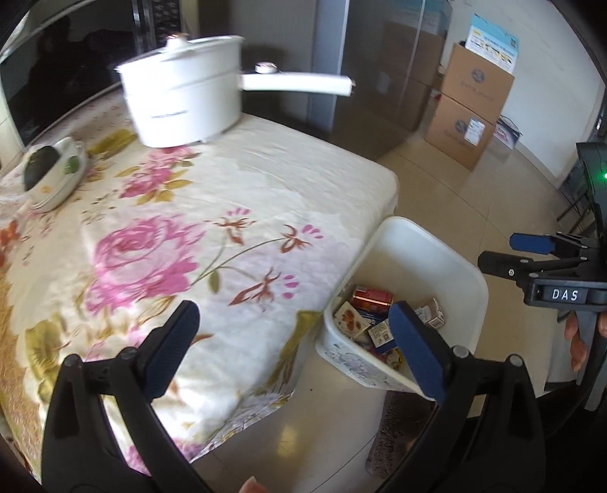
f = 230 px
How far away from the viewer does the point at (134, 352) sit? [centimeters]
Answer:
The point at (134, 352) sits about 6.4 cm away.
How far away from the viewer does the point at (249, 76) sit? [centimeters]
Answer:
The point at (249, 76) sits about 32.8 cm away.
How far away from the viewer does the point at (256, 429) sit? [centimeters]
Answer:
The point at (256, 429) sits about 35.3 cm away.
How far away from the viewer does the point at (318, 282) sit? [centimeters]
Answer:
The point at (318, 282) sits about 22.0 cm away.
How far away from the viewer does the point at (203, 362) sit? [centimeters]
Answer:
The point at (203, 362) sits about 16.8 cm away.
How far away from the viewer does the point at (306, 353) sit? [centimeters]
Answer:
The point at (306, 353) sits about 32.8 cm away.
